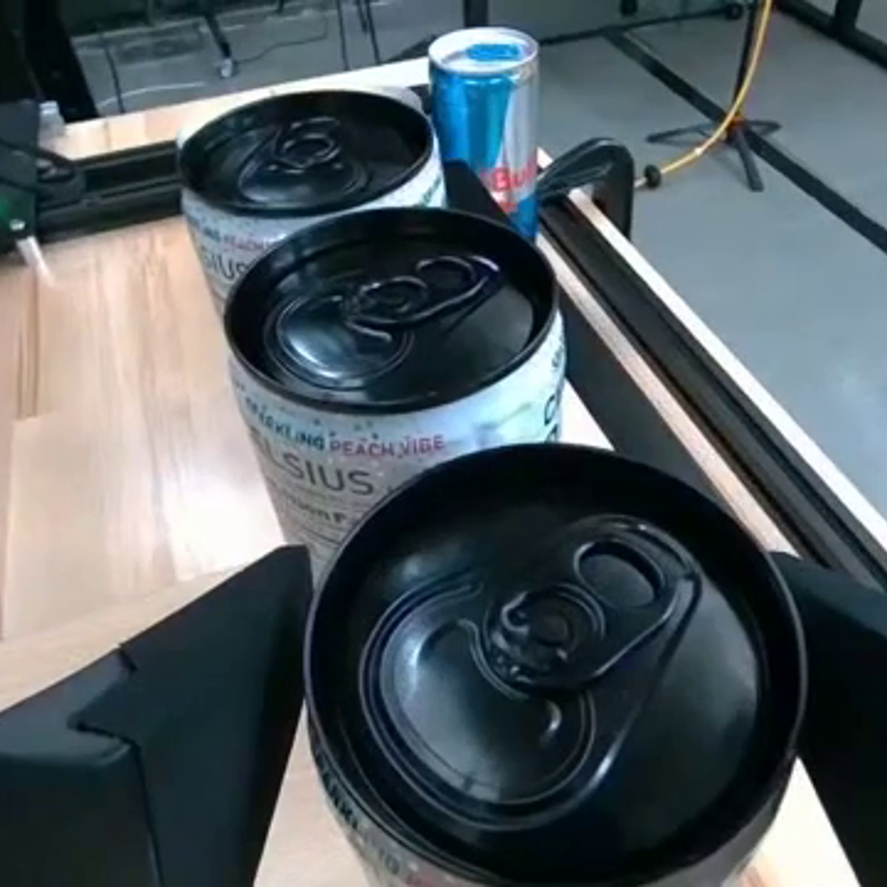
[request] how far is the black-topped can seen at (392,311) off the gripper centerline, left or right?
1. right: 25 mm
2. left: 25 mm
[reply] 2
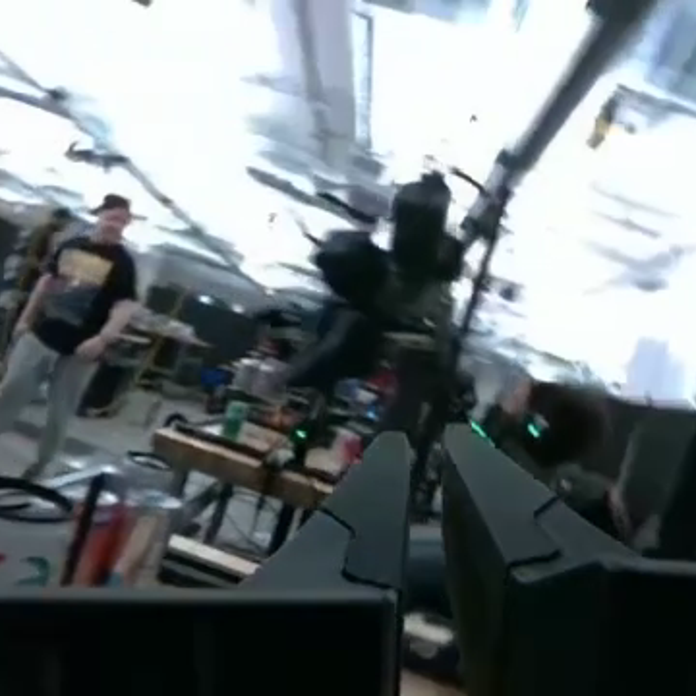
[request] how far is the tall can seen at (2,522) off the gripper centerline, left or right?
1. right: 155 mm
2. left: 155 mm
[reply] 2
